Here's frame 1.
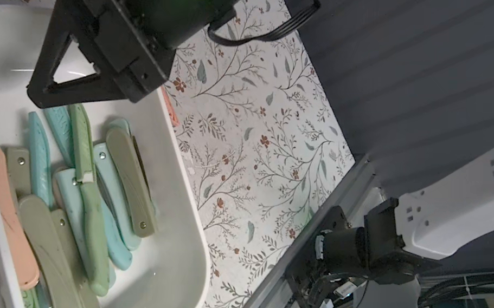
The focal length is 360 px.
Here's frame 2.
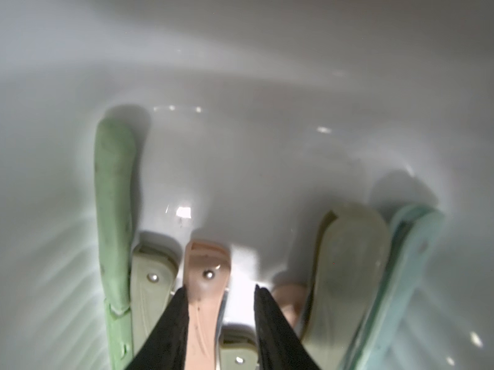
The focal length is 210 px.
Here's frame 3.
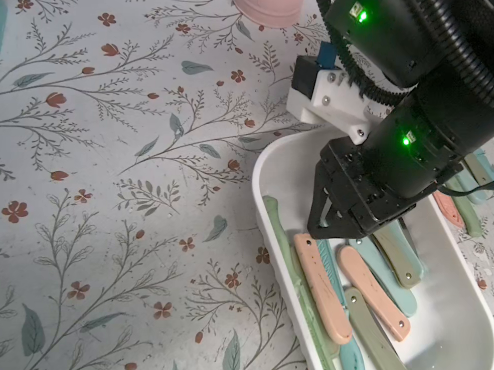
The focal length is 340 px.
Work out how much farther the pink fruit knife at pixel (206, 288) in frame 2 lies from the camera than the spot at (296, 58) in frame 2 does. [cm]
2.7cm

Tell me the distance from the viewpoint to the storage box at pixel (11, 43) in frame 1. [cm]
24.2cm

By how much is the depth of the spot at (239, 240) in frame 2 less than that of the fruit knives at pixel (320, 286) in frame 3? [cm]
19.1cm

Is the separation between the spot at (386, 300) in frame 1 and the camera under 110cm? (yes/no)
yes

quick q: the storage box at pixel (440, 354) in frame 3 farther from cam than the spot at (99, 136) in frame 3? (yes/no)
no

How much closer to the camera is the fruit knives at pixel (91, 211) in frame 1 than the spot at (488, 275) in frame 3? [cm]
5.0cm

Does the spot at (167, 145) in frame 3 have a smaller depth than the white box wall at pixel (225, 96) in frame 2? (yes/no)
no

